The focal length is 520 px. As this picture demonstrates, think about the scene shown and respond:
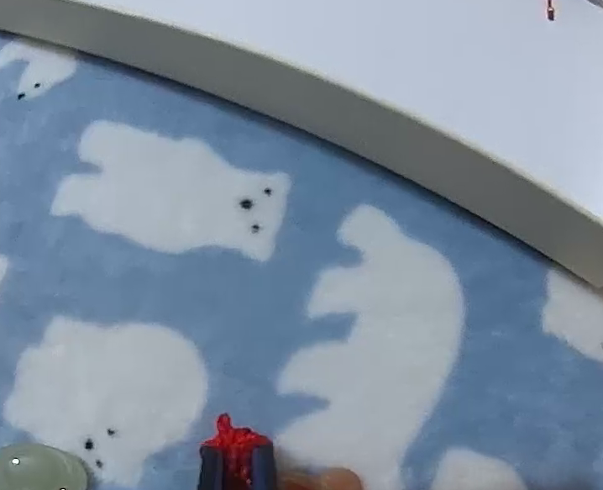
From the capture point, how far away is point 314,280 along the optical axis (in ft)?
0.529

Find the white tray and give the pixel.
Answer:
[148,41]

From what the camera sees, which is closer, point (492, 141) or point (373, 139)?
point (373, 139)

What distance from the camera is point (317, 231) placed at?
0.547ft

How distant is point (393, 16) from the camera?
0.661ft

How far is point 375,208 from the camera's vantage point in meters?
0.172

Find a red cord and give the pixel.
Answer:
(233, 445)

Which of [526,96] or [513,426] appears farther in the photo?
[526,96]

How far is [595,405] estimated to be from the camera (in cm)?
15.7

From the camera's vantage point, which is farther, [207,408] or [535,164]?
[535,164]

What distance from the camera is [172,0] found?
195 mm

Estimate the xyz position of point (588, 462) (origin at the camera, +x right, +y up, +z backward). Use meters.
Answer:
(0.103, -0.070, -0.149)

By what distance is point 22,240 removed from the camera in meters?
0.156

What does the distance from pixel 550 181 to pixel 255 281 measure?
0.119m

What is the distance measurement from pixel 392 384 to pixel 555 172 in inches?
4.20

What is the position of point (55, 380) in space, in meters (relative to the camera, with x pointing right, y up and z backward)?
(-0.075, -0.040, -0.142)

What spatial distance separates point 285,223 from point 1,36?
15.2cm

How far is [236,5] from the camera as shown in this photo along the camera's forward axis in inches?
7.73

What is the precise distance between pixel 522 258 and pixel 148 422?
136 mm
